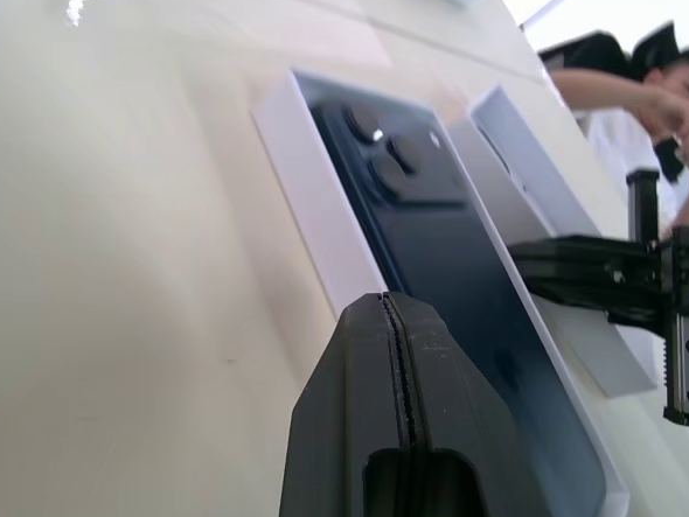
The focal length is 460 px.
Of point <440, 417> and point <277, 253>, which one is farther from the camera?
Point <277, 253>

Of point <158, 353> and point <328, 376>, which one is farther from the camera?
Point <158, 353>

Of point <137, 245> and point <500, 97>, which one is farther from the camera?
Point <500, 97>

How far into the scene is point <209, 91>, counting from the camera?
Approximately 147 millimetres

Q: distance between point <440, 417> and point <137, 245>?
Approximately 79 millimetres

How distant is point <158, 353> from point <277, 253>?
Approximately 48 millimetres

